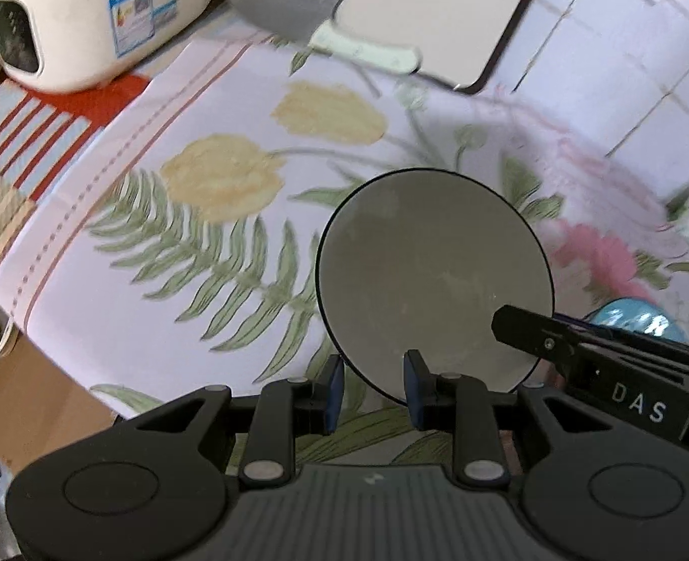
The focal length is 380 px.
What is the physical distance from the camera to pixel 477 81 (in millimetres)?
328

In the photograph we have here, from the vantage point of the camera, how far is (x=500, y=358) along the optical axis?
164 mm

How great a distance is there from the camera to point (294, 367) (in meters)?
0.217

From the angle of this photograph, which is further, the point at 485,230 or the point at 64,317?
the point at 64,317

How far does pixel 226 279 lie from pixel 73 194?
0.153 metres

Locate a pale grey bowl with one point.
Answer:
(433, 275)

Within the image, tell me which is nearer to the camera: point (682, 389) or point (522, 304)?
point (682, 389)

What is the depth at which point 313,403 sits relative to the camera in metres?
0.099

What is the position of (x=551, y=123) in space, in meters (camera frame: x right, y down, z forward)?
(0.239, -0.184, 0.364)

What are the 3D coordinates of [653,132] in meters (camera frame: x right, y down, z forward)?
(0.366, -0.177, 0.310)

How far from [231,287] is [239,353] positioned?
1.65 inches

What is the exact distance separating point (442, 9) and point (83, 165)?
1.142 feet

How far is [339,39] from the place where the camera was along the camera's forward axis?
325 millimetres

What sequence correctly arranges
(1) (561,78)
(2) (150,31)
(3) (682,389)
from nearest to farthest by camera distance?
(3) (682,389) < (2) (150,31) < (1) (561,78)

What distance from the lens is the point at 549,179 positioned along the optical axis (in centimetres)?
32.3

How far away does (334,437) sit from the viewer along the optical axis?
0.668 feet

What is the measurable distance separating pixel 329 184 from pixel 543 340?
0.189 m

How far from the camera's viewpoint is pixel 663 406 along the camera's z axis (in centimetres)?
7.0
